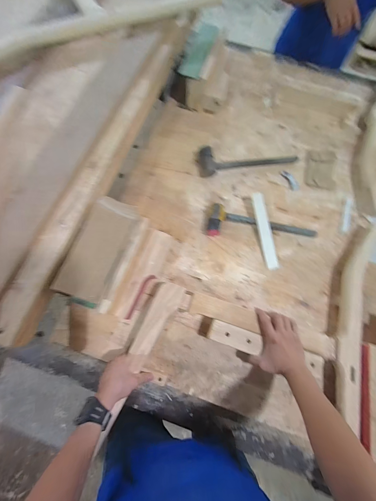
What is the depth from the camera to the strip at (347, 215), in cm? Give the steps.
Edge pixels: (348, 198), (345, 233)
Actual size parallel to the image plane: about 11.4 cm
Size in the image = sqrt((348 - 345)^2 + (233 - 198)^2) = 35 px
Focal length: about 220 px
Distance from the camera = focal length * actual size / size in the image = 220 * 11.4 / 35 = 71.7 cm
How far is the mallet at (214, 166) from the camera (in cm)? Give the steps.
Edge pixels: (199, 172), (297, 156)
Actual size parallel to the image plane: about 32.1 cm
Size in the image = sqrt((297 - 199)^2 + (172 - 156)^2) = 99 px
Distance from the camera = focal length * actual size / size in the image = 220 * 32.1 / 99 = 71.3 cm
